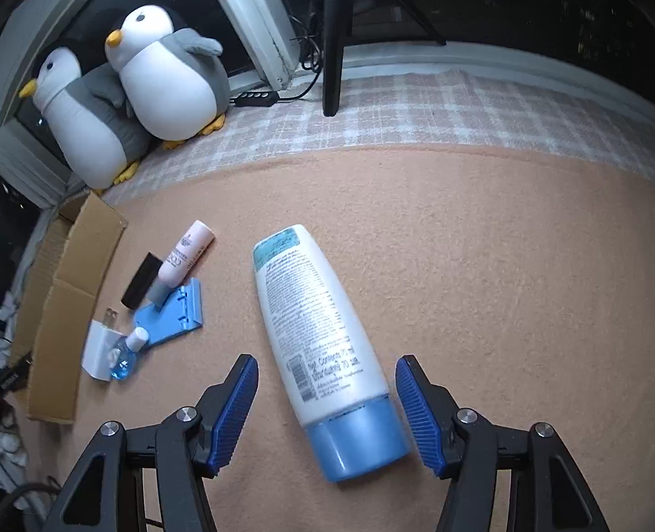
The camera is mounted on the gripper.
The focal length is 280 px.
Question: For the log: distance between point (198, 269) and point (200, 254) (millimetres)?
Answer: 12 millimetres

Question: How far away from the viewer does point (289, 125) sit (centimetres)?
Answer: 25.8 centimetres

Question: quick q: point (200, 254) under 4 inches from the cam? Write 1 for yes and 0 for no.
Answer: 0

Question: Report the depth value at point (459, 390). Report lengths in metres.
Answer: 0.120 metres

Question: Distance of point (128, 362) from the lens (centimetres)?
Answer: 16.8 centimetres

